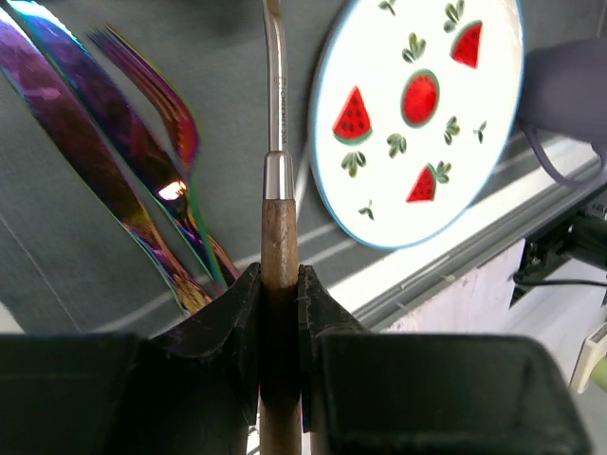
Work out how far the spatula at column 275, row 142 is from the camera's viewpoint.
It's about 0.117 m away.
What's the distance to the rainbow cutlery at column 142, row 161 from the camera position?
I'd estimate 0.187 m.
the depth at point column 78, row 254?
0.187 m or so.
Tell me the depth offset from point column 256, row 71 to the watermelon plate at column 417, row 114.
Estimated 0.073 m.
I'm wondering how far the spatula at column 275, row 142 is from the watermelon plate at column 417, row 114.
Roughly 0.191 m.
Is the camera closer to point column 234, row 156 than to point column 45, row 172?
Nope
